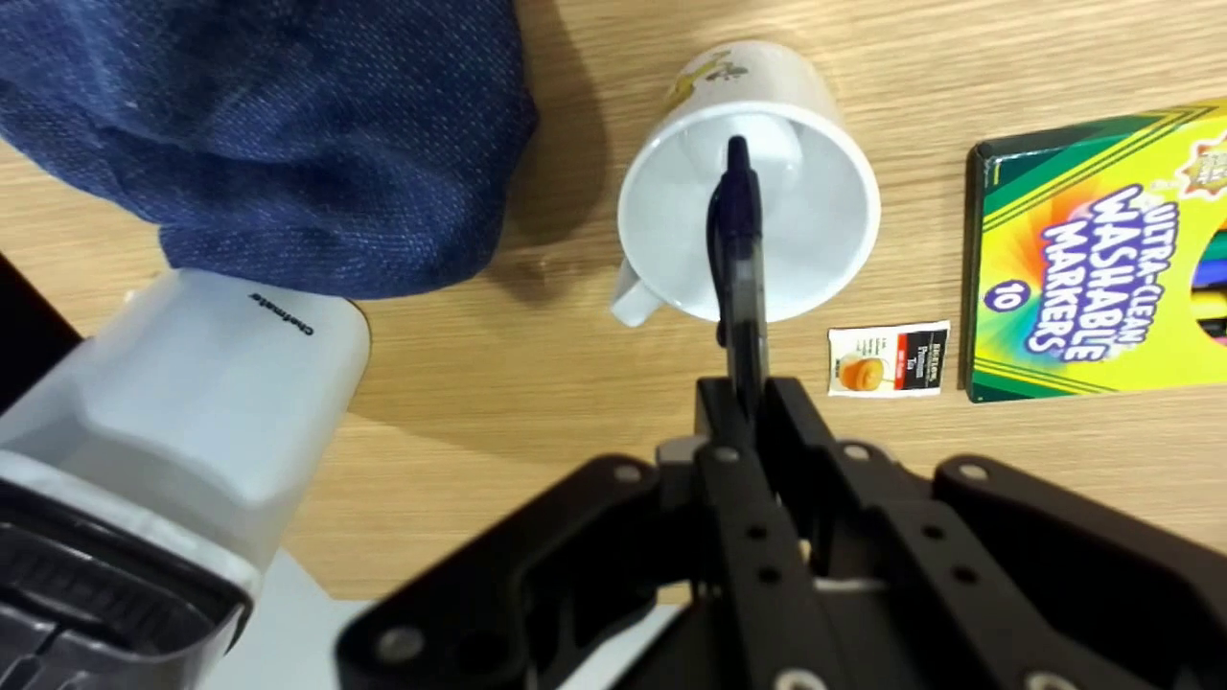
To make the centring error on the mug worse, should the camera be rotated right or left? Left
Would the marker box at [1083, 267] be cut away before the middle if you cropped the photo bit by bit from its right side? Yes
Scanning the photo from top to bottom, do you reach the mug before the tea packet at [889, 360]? Yes
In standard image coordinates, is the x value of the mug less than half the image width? No
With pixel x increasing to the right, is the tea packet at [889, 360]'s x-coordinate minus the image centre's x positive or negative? Positive
